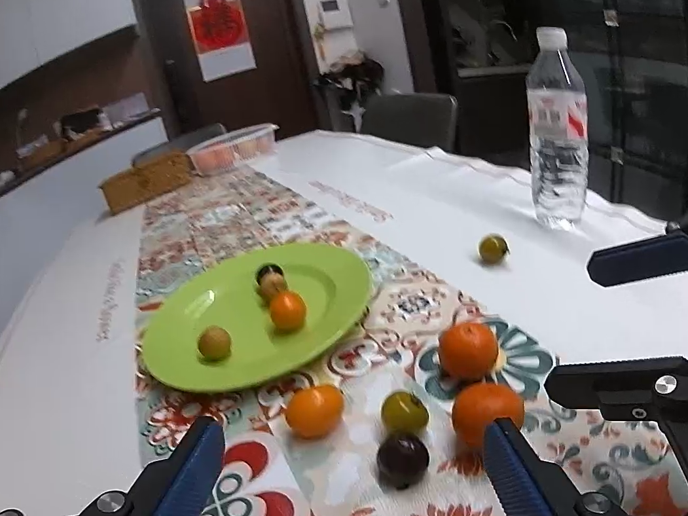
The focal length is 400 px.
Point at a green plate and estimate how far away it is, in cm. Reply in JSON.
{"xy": [333, 282], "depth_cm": 37.2}
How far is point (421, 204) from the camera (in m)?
0.520
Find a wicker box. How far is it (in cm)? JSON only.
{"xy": [137, 184], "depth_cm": 92.3}
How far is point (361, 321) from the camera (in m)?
0.334
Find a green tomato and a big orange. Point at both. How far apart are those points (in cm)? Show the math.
Green tomato: pixel (402, 412), depth ≈ 21.8 cm
Big orange: pixel (479, 403), depth ≈ 19.9 cm
Offset in the image plane ≈ 3.9 cm
Depth offset = 21.8 − 19.9 = 1.9 cm
Straight-line distance = √(offset in the image plane² + depth offset²) = √(3.9² + 1.9²) = 4.3 cm
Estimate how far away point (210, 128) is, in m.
1.253
